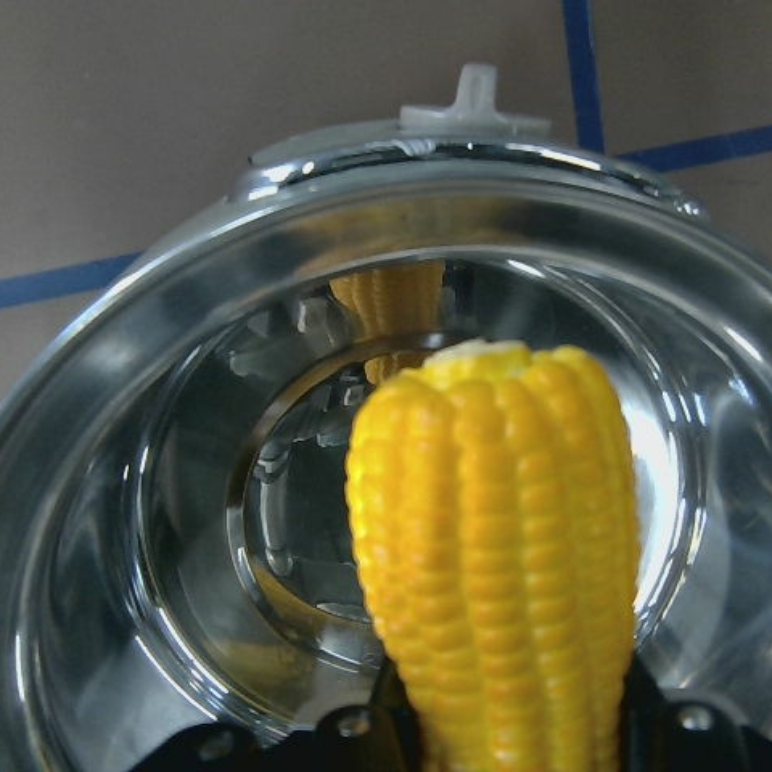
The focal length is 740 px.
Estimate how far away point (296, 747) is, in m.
0.111
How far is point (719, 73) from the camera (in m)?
0.279
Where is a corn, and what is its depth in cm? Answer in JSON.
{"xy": [492, 507], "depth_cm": 11.1}
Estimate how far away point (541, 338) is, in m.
0.236
